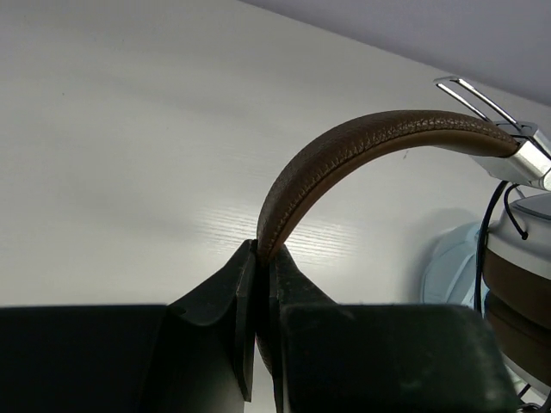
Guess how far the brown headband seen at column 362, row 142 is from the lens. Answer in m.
0.12 meters
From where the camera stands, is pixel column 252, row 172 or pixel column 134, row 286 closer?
pixel column 134, row 286
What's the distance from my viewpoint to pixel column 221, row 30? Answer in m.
0.46 meters
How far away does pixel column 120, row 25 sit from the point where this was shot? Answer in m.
0.41 meters
